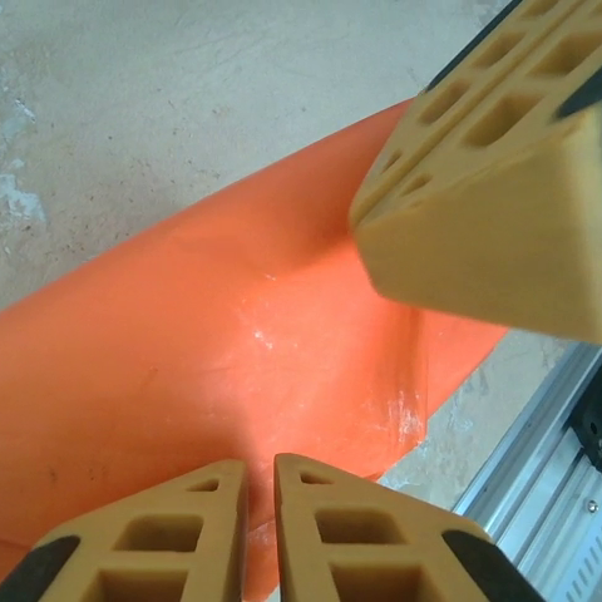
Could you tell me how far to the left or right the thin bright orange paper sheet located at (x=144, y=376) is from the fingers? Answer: left: 1.9 centimetres
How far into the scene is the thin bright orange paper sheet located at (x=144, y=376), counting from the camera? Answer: approximately 8.5 centimetres
